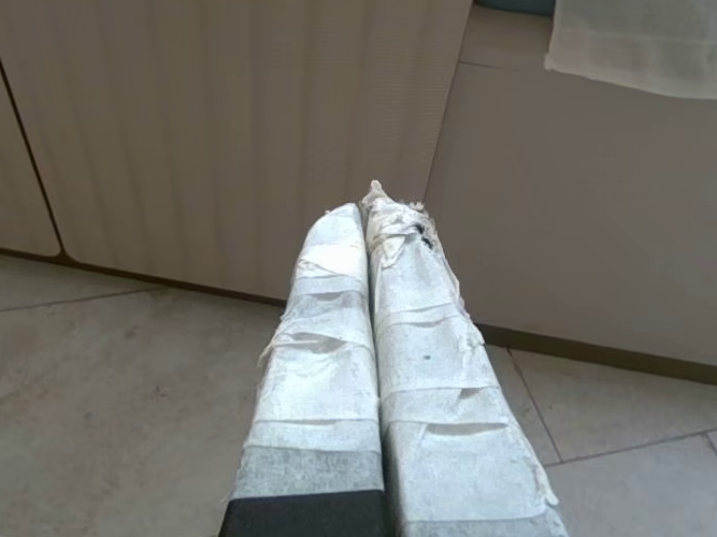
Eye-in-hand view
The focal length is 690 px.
Looking through the camera, pixel (683, 528) is about 799mm away.
The camera sees pixel (195, 44) at a depth of 600mm.
Pixel (155, 58) lies at roughly 617mm from the camera.
Comparing pixel (27, 524) and pixel (513, 37), the more distant object is pixel (27, 524).
